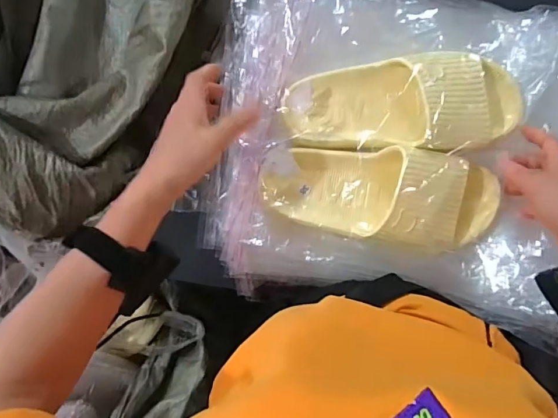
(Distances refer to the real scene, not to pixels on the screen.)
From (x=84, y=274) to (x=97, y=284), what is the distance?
1.2 cm

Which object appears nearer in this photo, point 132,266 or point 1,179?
point 132,266

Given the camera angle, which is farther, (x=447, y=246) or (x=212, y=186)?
(x=212, y=186)

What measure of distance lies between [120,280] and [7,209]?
195 millimetres

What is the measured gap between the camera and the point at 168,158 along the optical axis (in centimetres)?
39.3

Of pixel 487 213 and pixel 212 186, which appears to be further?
pixel 212 186

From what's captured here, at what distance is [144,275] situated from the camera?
416 millimetres

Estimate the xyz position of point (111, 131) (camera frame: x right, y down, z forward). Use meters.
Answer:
(-0.185, -0.086, 0.508)

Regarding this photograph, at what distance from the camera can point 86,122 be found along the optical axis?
0.518 m

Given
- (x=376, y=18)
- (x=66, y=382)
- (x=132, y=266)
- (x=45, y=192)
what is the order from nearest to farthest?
(x=66, y=382)
(x=132, y=266)
(x=376, y=18)
(x=45, y=192)

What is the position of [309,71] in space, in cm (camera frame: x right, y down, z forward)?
(3.4, -15.1, 49.8)

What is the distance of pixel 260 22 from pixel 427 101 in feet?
0.672

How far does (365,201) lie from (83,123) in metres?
0.328

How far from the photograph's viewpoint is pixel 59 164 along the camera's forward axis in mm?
489

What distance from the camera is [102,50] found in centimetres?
55.4

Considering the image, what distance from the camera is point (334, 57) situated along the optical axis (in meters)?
0.486

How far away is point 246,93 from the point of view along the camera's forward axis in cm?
52.0

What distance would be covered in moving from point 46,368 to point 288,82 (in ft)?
1.174

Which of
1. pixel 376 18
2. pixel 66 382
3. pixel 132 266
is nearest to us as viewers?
pixel 66 382

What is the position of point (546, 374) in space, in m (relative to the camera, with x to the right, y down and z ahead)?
(0.255, 0.158, 0.426)

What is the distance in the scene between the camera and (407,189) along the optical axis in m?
0.437

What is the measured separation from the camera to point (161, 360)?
62.5 centimetres

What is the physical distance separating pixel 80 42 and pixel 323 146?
1.043 ft
